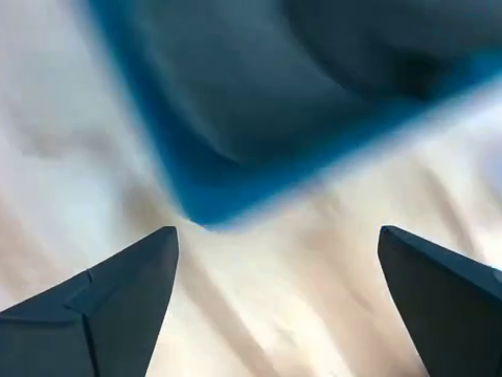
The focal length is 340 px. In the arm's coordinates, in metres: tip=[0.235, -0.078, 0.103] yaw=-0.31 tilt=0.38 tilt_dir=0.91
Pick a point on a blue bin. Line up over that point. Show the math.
Blue bin: pixel (218, 187)
Where the gripper would land: (247, 217)
Error right in the picture ≈ -0.020 m
Error up in the picture ≈ 0.019 m
Picture right, in the arm's axes = (cos(yaw), sin(yaw)) = (cos(-0.31), sin(-0.31)) = (0.952, -0.305)
Picture up, in the arm's axes = (-sin(yaw), cos(yaw)) = (0.305, 0.952)
Move = error right · picture right + error up · picture up = -0.020 · (0.952, -0.305) + 0.019 · (0.305, 0.952) = (-0.013, 0.024) m
Target = tip + move = (0.235, -0.078) + (-0.013, 0.024) = (0.222, -0.054) m
Length of the move = √((-0.013)² + 0.024²) = 0.027 m
Lined up to begin with (within 0.02 m)? 0.027 ≥ 0.02, so no
